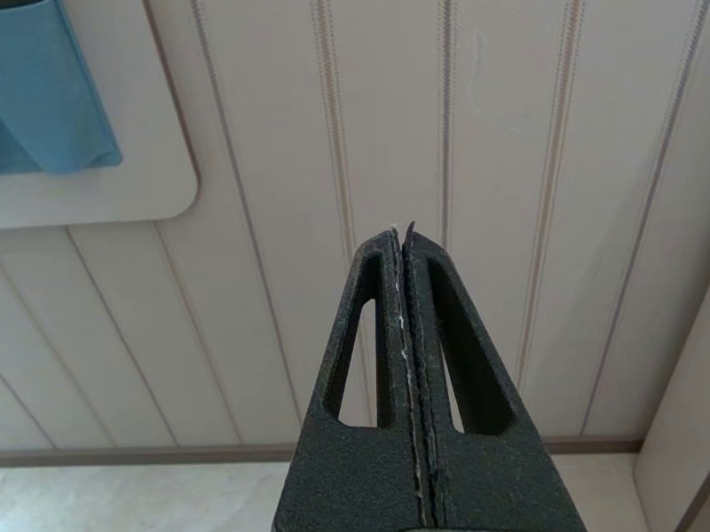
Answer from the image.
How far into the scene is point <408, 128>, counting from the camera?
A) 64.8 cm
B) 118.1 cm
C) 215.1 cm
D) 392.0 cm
A
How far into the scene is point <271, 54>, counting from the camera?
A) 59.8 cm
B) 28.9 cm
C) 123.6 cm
A
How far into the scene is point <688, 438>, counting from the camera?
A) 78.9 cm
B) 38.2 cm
A
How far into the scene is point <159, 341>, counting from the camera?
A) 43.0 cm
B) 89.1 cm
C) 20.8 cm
B
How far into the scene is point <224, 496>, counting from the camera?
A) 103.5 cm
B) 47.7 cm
A
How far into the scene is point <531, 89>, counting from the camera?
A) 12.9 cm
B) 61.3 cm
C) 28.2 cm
B
